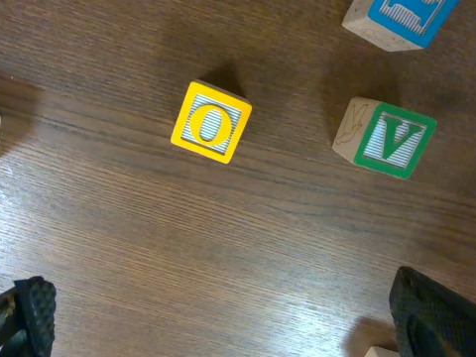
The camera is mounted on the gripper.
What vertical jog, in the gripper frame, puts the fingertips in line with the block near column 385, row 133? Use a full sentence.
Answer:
The TCP, moving up or down in gripper coordinates to center on the block near column 385, row 133, needs to go 0.026 m up.
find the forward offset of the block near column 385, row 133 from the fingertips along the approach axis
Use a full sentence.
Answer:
The along-axis distance from the fingertips to the block near column 385, row 133 works out to 0.071 m.
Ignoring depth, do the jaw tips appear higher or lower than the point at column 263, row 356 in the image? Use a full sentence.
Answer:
In the image, the jaw tips appear higher than the point at column 263, row 356.
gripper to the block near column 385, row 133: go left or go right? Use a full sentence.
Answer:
To bring the tool in line with the block near column 385, row 133, nudge it right.
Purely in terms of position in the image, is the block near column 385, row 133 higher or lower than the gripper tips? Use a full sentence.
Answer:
The block near column 385, row 133 is higher in the image.
